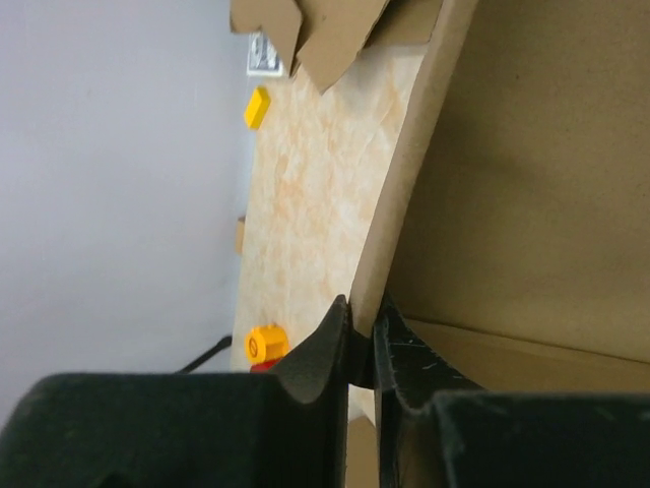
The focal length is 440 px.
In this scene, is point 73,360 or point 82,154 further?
point 73,360

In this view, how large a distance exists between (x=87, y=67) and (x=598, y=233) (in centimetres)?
51.8

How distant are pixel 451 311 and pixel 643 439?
126 mm

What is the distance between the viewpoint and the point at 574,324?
152mm

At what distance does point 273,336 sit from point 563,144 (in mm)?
461

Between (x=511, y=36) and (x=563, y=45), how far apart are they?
18mm

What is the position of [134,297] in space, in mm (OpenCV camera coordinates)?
(-257, 73, 621)

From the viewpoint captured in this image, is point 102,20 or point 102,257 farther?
point 102,257

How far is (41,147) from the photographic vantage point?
19.36 inches

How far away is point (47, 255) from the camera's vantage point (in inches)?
21.24

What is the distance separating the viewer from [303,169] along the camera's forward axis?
489mm

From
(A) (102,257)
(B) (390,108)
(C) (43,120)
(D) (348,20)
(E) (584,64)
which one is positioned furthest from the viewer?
(A) (102,257)

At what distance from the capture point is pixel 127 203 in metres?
0.564

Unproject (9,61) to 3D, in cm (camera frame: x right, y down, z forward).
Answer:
(-30.3, -17.6, 45.0)

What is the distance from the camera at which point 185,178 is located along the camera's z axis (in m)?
0.590

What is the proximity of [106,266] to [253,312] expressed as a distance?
0.196 meters

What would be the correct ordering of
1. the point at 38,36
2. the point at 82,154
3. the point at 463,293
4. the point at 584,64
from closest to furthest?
the point at 584,64
the point at 463,293
the point at 38,36
the point at 82,154

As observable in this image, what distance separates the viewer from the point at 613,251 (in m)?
0.142

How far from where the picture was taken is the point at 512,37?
11.9 centimetres

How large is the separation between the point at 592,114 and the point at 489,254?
54mm

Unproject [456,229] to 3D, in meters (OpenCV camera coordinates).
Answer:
(0.043, -0.005, 0.141)

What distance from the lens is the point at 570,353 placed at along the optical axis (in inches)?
6.02

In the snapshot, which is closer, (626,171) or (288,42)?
(626,171)
